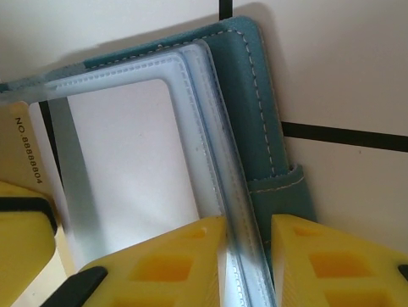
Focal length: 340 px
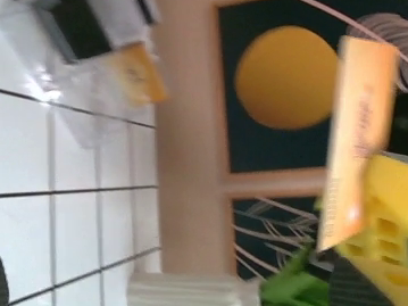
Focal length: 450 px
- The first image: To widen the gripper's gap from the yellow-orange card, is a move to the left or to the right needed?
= right
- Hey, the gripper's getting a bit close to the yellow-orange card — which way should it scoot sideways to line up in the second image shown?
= right
